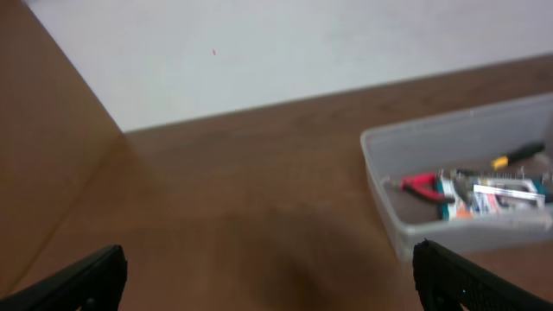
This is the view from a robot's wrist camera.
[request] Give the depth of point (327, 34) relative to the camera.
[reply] It's roughly 621mm from the lens.
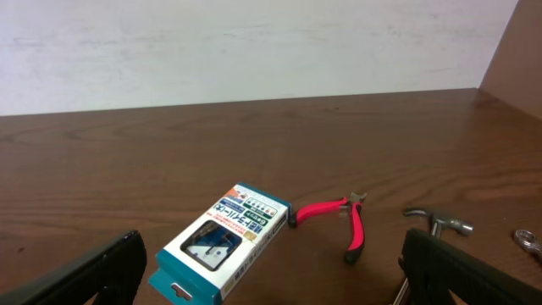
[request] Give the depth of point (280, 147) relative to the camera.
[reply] It's roughly 453mm from the lens.
